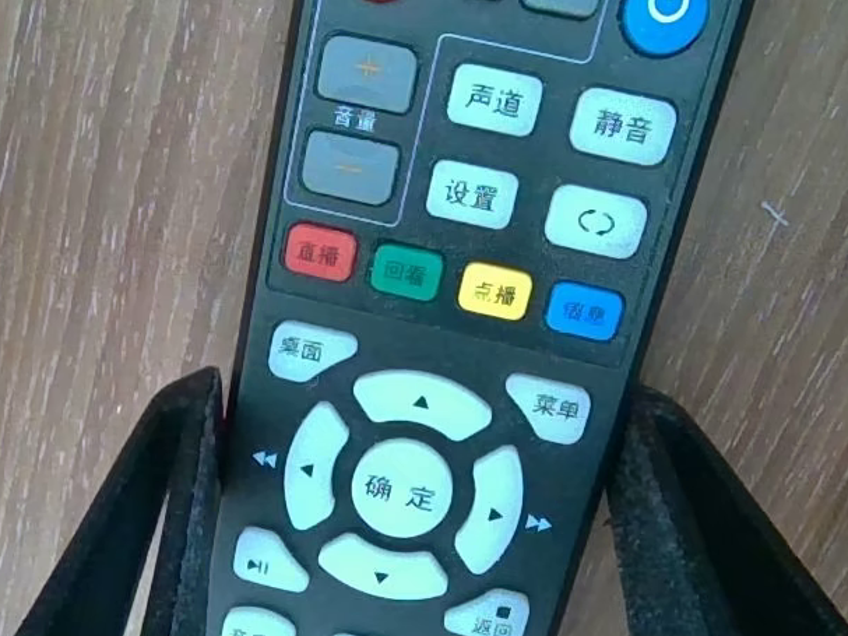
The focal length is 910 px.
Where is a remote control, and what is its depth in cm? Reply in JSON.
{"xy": [510, 42], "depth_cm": 9.5}
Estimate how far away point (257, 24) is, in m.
0.117
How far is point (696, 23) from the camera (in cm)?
9.2
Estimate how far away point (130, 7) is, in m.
0.118
